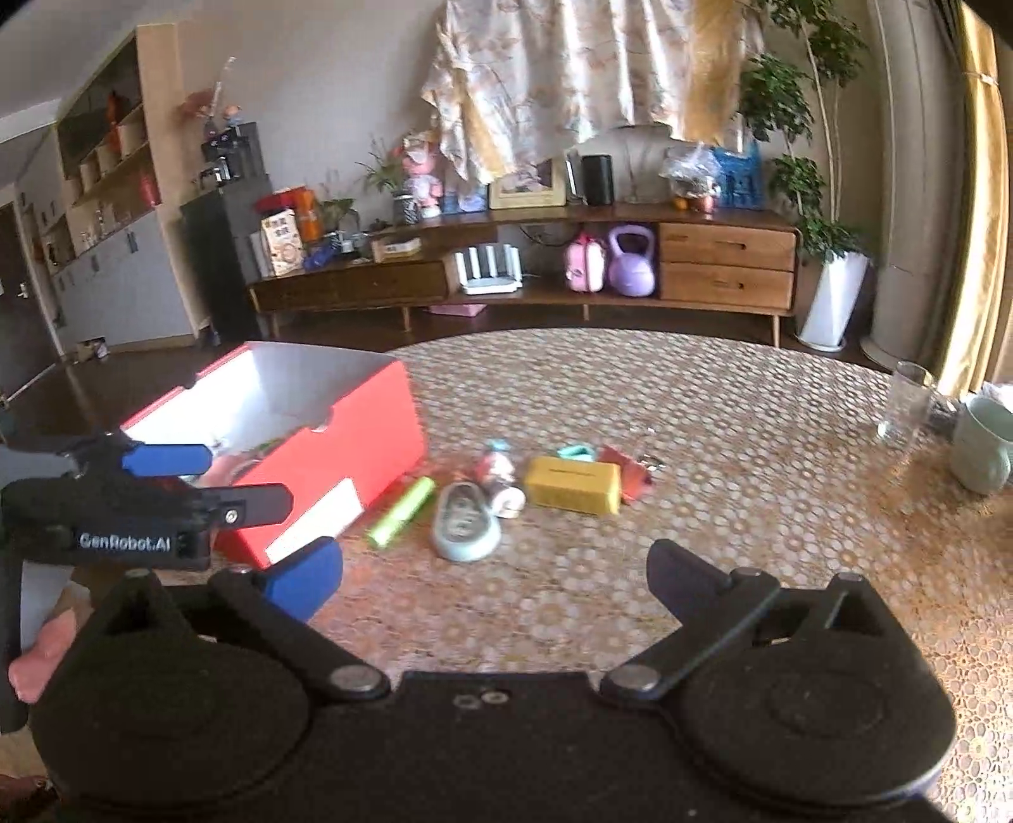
The yellow carton at pixel (561, 484) — how wide is it in reality? Round it.
4 centimeters
So how long's the yellow carton at pixel (561, 484)? Round it.
7 centimeters
What's the as-the-crow-flies distance from the yellow carton at pixel (561, 484) to the box at pixel (308, 435)? Round it.
20 centimeters
